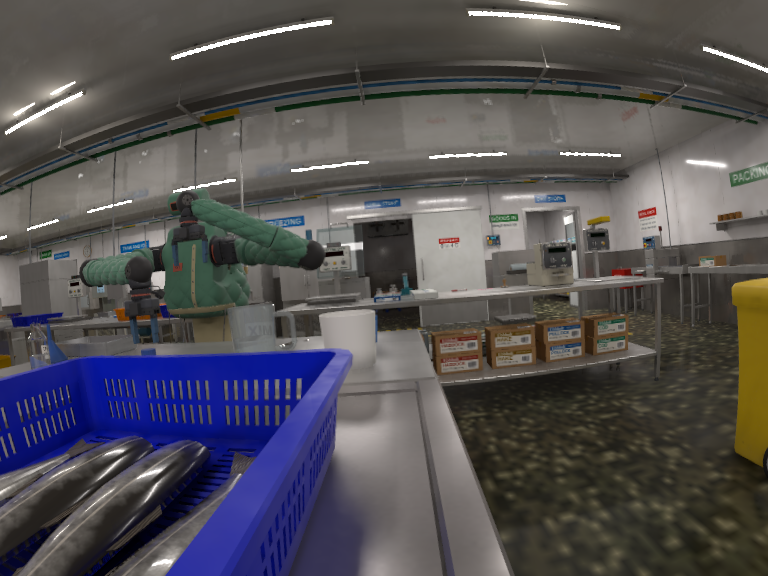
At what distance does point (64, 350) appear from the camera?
104.2 cm

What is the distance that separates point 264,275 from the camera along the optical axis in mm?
6980

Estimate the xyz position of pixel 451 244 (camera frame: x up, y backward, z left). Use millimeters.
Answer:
(822, -7274, -1276)

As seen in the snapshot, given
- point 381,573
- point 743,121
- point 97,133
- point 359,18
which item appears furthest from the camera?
point 743,121

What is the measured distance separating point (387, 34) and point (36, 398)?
9.672ft

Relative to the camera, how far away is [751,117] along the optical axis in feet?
9.18

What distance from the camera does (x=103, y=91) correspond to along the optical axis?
2.40m

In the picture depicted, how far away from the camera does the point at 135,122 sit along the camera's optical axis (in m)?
2.77

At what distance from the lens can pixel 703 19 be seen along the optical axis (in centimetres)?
173.7

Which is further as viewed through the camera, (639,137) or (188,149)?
(639,137)

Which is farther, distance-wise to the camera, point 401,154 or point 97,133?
point 401,154

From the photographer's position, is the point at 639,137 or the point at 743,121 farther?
the point at 639,137

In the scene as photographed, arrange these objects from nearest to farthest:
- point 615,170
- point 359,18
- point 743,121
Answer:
point 359,18
point 743,121
point 615,170

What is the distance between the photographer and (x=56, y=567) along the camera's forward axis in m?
0.13

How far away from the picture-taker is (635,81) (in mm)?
2633

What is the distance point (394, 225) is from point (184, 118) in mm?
8431

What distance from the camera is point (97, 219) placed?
6.76 metres

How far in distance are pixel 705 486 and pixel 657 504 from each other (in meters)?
0.29

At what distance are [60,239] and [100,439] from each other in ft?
32.59

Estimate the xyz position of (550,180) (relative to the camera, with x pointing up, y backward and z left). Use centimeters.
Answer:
(206.1, -682.6, -319.1)

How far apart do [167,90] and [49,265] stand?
283.5cm

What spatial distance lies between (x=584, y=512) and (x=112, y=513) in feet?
5.50

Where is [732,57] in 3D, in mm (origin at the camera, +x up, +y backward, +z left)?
(2030, -2011, -3069)
